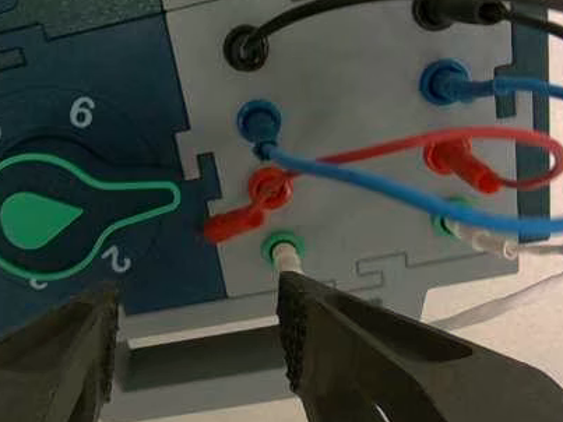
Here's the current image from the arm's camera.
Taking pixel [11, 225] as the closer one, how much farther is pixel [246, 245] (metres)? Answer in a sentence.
Pixel [246, 245] sits deeper in the scene than pixel [11, 225], by 0.036 meters.

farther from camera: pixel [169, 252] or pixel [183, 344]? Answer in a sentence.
Between pixel [169, 252] and pixel [183, 344], the more distant from the lens is pixel [183, 344].

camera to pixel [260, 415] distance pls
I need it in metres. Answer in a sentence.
Pixel [260, 415] lies at roughly 0.340 meters from the camera.

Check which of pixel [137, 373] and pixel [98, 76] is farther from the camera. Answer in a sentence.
Comparing pixel [98, 76] and pixel [137, 373], the more distant object is pixel [137, 373].

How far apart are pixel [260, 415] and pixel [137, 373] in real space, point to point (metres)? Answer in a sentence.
The distance from pixel [260, 415] to pixel [137, 373] is 0.130 meters.

